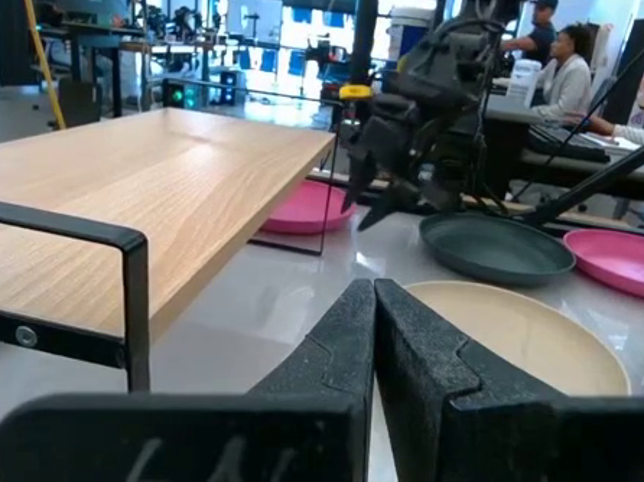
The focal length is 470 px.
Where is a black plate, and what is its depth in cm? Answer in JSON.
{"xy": [490, 248], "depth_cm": 63.2}
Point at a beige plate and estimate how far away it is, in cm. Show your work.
Location: (547, 345)
Edges: (436, 281), (629, 391)
Size in the image = √((629 − 436)² + (391 − 281)²) = 222 px
True size ≈ 18.0 cm
Distance from the camera = focal length × true size ÷ size in the image = 470 × 18.0 ÷ 222 = 38.1 cm
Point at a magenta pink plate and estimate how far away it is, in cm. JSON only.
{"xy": [643, 266], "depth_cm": 63.9}
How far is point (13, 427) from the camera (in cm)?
3.4
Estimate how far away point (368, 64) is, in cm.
109.3
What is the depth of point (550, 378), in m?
0.383
